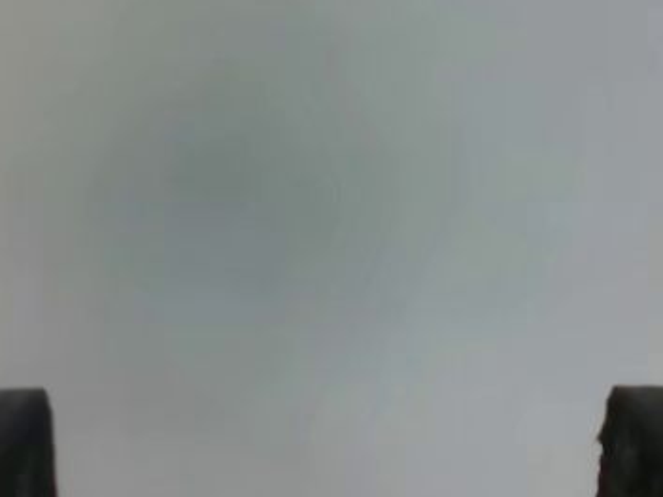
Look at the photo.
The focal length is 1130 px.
- Estimate how far from the lens pixel 272,380 is. Report lengths in mm. Tell me briefly.
- Estimated at 460 mm.
- How far into the scene is pixel 633,239, counting from the camera? Report lengths in mm. Tell me briefly.
- About 496 mm from the camera.
- Tell me the distance between the camera and pixel 84,208. Report lengths in mm. Answer in a sentence.
- Pixel 84,208 sits about 503 mm away.
- depth check: pixel 369,14 beyond pixel 123,333?
- Yes
- Where along the depth axis is pixel 418,57, counting from the camera? Report lengths in mm. Tell me briefly.
- Close to 550 mm.
- What's the depth of pixel 561,460 in this frame? Report lengths in mm. Answer in a sentence.
- Its depth is about 444 mm.
- Any idea how far pixel 123,333 is from pixel 561,460? Report lengths in mm. Tell me briefly.
- Estimated: 181 mm.
